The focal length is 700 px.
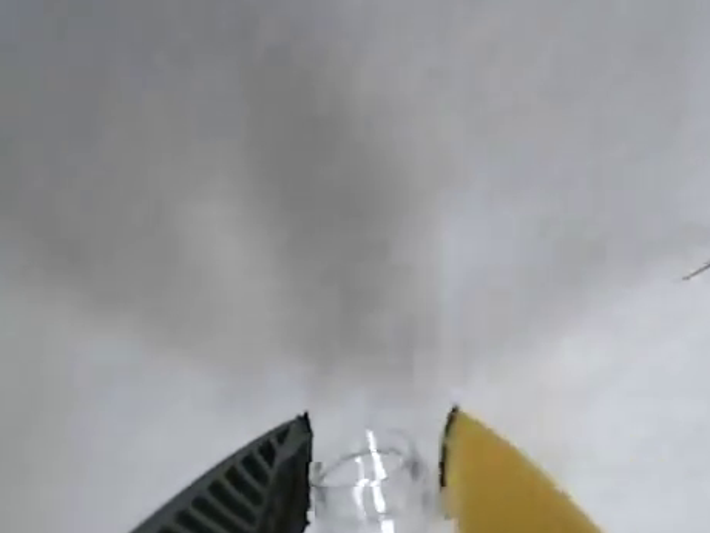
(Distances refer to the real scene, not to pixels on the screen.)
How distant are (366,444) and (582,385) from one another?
0.046 meters

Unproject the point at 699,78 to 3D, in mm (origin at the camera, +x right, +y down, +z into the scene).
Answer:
(61, -33, 123)

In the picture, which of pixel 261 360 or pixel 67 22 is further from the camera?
pixel 261 360

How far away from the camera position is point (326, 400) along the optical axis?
0.448 ft

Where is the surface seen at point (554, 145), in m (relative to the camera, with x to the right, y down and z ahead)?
(0.035, -0.021, 0.124)

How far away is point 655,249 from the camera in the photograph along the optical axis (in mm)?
133

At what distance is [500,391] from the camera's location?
0.455 ft

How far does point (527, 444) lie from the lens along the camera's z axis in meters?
0.144

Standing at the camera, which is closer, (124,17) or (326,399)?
(124,17)

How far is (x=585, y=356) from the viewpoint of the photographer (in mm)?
138

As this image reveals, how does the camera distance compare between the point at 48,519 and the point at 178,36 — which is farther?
the point at 48,519

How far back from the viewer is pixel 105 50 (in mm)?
111

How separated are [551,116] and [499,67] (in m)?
0.013

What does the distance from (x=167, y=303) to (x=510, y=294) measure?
2.50 inches

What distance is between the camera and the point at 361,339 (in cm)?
13.2

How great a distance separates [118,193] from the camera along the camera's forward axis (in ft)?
0.387

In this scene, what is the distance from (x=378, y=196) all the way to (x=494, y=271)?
27 mm
